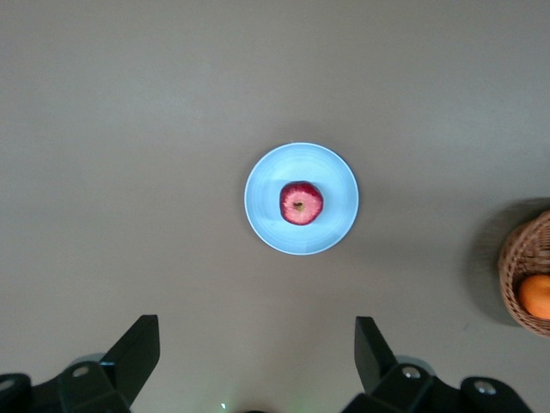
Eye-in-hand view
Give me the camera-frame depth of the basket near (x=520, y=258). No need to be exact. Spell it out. fifty-nine centimetres
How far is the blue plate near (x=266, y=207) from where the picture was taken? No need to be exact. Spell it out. sixty-one centimetres
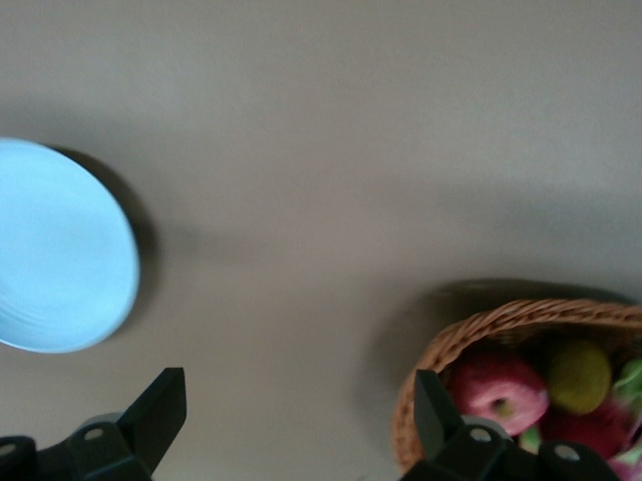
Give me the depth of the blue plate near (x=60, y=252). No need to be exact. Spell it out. thirty-seven centimetres
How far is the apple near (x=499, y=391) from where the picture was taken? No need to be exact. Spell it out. thirty centimetres
